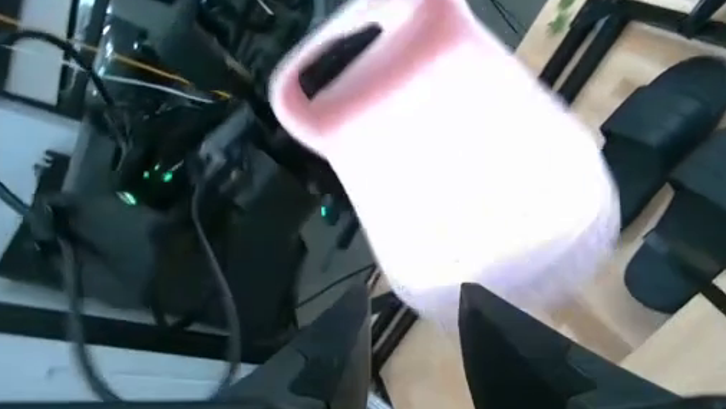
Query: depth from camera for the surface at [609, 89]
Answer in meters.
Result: 0.647 m.
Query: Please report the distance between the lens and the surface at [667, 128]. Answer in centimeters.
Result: 50.2 cm.
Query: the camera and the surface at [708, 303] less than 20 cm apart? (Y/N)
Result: N.
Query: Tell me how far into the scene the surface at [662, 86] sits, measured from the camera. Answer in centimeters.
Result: 53.5 cm.
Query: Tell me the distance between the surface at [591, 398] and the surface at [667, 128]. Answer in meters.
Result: 0.551 m.
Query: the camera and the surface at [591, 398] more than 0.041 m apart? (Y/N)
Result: Y.
